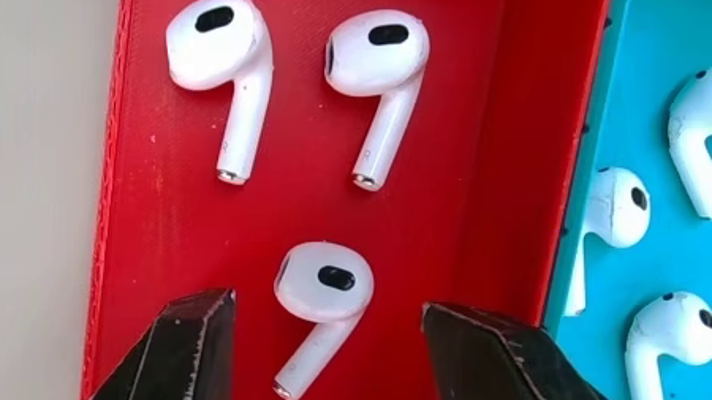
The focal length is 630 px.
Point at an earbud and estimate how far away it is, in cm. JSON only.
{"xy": [219, 38], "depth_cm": 10.1}
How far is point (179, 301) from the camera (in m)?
0.11
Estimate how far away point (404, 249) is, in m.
0.12
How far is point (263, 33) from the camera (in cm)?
10.5
